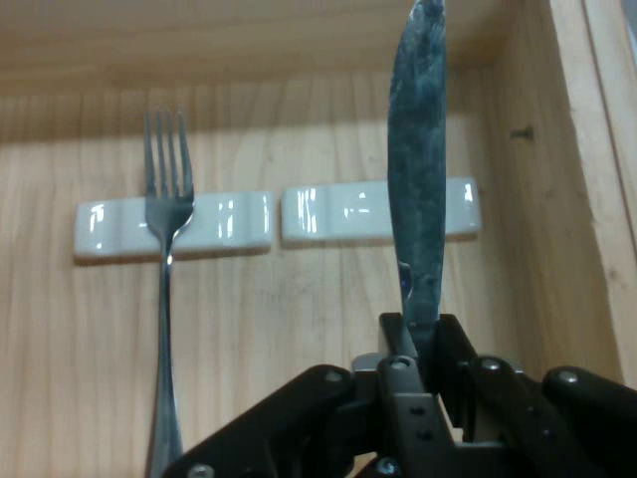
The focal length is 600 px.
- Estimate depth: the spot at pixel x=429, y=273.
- Seen from the camera, the spot at pixel x=429, y=273 lies at a depth of 17.5 centimeters.
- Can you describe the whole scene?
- The camera looks into a light wooden box or drawer with two glossy white rests set side by side. A metal fork leans on the left rest with its tines pointing away from the camera. On the right, a black gripper holds a metal knife upright in the view, in front of the other rest.
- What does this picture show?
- A black gripper holds a metal knife over a wooden box or drawer, where a fork lies across one of two white rests.
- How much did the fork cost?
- Can't tell from the photo.
